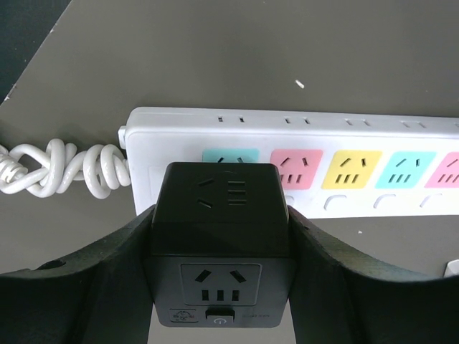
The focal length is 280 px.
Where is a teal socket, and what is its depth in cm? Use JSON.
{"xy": [229, 155], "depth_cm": 17.0}
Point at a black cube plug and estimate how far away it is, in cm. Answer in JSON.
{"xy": [221, 241], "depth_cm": 10.7}
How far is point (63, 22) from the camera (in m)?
0.141
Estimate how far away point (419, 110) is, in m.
0.202
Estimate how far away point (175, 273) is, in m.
0.107
